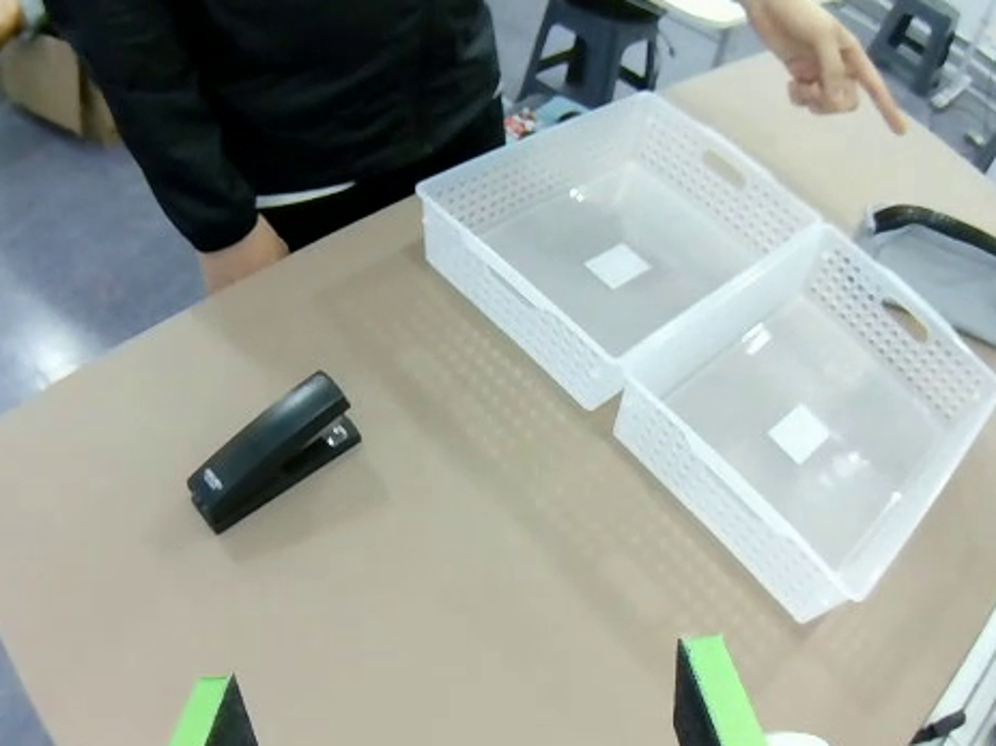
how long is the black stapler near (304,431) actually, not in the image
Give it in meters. 0.116 meters
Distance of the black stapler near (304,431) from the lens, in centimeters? 48.0 centimeters
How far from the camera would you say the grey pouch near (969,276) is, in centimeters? 61.1 centimeters
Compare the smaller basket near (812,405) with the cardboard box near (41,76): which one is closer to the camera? the smaller basket
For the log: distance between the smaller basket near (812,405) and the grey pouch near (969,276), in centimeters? 26.7 centimeters
